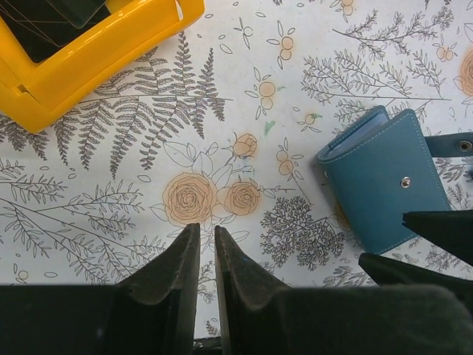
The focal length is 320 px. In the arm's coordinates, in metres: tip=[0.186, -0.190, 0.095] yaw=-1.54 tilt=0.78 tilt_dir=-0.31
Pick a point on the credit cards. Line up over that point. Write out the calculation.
Credit cards: at (39, 32)
Going straight down, the gripper lands at: (171, 204)
Gap right in the image ≈ -0.077 m
Gap up in the image ≈ 0.104 m
Image right, in the arm's axes = (cos(yaw), sin(yaw)) = (cos(-1.54), sin(-1.54)) = (0.031, -1.000)
Image up, in the arm's axes = (-sin(yaw), cos(yaw)) = (1.000, 0.031)
Move = gap right * image right + gap up * image up = -0.077 * (0.031, -1.000) + 0.104 * (1.000, 0.031) = (0.102, 0.080) m
New position = tip + move = (0.186, -0.190) + (0.102, 0.080) = (0.288, -0.110) m
Length of the move = sqrt(0.102^2 + 0.080^2) = 0.130 m
Already lined up (within 0.02 m)? 0.130 >= 0.02, so no
